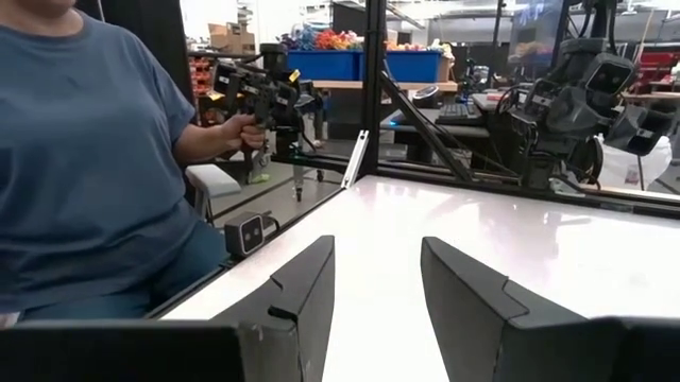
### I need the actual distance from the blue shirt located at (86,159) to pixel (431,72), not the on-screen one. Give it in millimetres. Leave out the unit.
1960

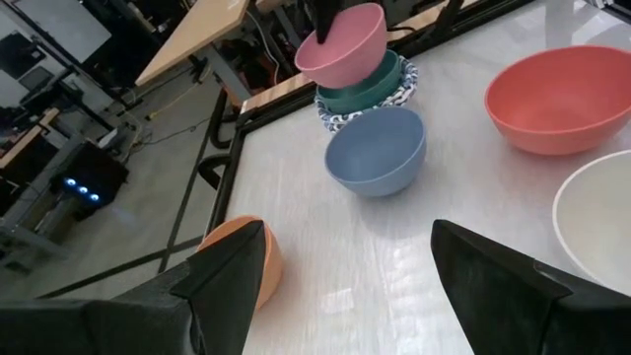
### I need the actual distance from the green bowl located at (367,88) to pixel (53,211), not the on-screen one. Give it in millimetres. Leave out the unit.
3498

